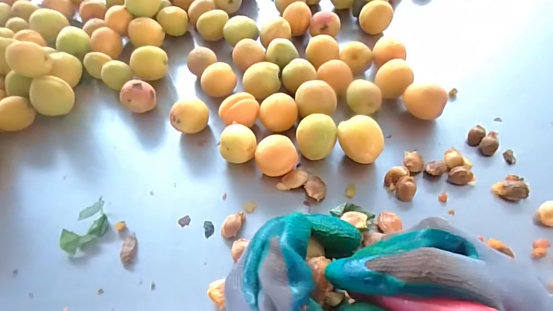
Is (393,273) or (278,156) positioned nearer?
(393,273)

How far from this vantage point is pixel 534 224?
355mm

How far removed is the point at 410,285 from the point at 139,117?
394mm

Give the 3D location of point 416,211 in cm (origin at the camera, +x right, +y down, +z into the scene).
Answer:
(14.2, 5.7, 37.2)

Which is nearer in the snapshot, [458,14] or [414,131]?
[414,131]

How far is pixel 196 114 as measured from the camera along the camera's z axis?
0.414m

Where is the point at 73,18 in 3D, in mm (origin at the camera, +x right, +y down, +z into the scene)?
(-316, -213, 568)

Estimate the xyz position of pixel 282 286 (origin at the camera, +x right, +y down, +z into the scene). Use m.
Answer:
(0.003, 0.066, 0.184)

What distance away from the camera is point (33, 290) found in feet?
1.107

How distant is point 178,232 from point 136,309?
0.077 meters

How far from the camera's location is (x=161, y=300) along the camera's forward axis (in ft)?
1.073

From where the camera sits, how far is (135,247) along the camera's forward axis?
35.6cm

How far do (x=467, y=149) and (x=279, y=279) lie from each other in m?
0.315

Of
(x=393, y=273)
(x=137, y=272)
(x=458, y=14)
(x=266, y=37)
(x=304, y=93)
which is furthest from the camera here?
(x=458, y=14)

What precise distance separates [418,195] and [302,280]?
0.778 feet

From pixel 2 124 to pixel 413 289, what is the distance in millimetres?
473

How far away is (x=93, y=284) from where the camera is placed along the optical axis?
13.43 inches

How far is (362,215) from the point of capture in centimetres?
35.5

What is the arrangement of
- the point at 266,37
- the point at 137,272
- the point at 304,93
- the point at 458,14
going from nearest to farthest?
the point at 137,272, the point at 304,93, the point at 266,37, the point at 458,14

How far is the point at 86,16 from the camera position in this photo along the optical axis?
525mm

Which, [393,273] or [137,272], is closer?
[393,273]

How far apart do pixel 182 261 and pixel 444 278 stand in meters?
0.253

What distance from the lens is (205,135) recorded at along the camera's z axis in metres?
0.430
